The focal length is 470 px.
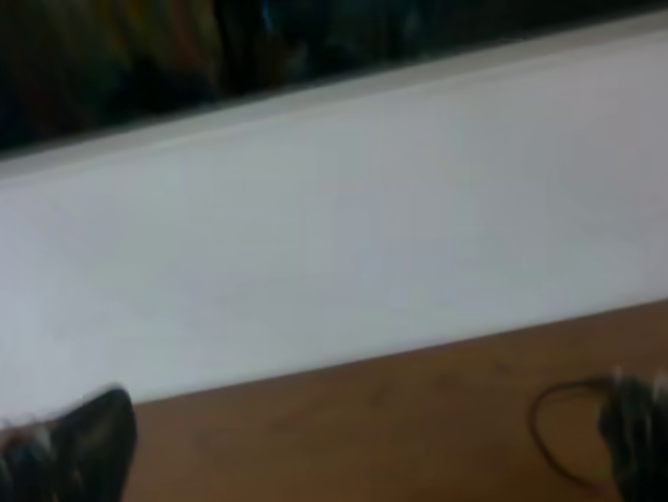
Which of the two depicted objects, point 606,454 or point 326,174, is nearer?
point 606,454

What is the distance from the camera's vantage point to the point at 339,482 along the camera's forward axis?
0.504m

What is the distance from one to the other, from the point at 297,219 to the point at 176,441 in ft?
1.086

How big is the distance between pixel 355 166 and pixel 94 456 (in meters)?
0.529

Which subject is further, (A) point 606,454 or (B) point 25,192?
(B) point 25,192

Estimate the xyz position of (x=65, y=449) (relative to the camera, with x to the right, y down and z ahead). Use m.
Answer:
(-0.043, 0.032, 0.076)

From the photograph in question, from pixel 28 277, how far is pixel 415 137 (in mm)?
544

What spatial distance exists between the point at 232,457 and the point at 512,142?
0.517 meters

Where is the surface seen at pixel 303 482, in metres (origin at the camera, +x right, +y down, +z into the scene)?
(-0.033, 0.254, 0.515)

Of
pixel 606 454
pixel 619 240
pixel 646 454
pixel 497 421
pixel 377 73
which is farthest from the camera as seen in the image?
pixel 619 240

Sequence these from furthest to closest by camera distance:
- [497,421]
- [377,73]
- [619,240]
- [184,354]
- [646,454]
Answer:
[184,354]
[619,240]
[377,73]
[497,421]
[646,454]

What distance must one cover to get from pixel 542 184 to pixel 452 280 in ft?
0.565

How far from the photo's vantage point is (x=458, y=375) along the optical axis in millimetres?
614

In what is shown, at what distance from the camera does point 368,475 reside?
1.650ft

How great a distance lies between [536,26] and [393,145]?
27.8 cm

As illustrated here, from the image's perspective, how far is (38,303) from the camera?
0.661 m

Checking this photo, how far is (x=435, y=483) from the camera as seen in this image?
18.67 inches

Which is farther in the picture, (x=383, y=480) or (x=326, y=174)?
(x=326, y=174)

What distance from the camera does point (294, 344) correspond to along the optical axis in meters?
0.684

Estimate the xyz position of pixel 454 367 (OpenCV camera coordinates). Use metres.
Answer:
(0.164, 0.159, 0.631)

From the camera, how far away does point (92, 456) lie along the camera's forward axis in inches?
3.27

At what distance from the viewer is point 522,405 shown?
1.778 feet

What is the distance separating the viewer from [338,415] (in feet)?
1.960
